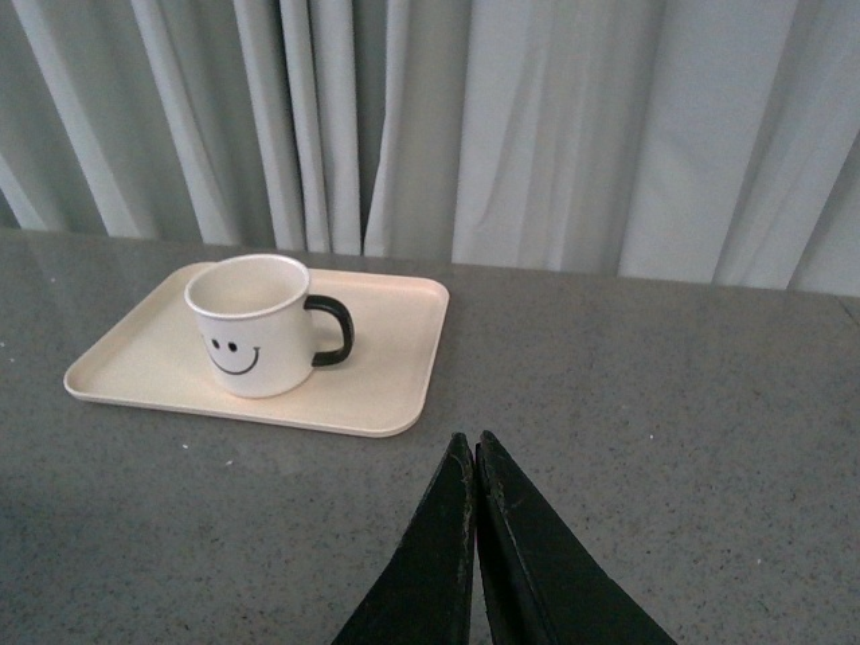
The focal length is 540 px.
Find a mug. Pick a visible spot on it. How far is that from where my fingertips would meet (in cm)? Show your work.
Where the fingertips would meet: at (472, 449), depth ≈ 10.0 cm
Mug: at (278, 341), depth ≈ 40.2 cm
Forward = object depth - fingertip depth = 40.2 - 10.0 = 30.2 cm
Right of the fingertips ≈ -12.2 cm
Down from the fingertips ≈ -1.3 cm
Straight-line distance = √(forward² + right² + down²) = √(30.2² + (-12.2)² + (-1.3)²) = 32.6 cm
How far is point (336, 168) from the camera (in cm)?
58.4
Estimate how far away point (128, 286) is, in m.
0.590
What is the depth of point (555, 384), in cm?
45.4
